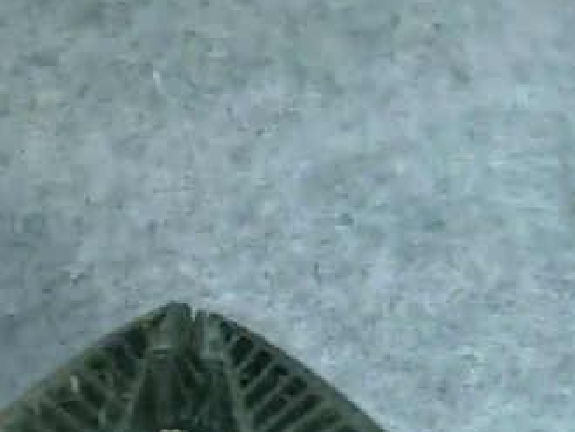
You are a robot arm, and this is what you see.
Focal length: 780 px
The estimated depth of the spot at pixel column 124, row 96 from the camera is 21.8 cm.
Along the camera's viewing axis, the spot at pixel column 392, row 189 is 21.1 cm out.
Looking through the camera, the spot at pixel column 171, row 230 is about 20.9 cm away.
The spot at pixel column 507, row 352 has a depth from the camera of 20.1 cm.
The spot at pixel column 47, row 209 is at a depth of 21.0 cm.
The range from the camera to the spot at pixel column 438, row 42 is 22.1 cm.
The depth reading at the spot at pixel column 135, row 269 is 20.6 cm.
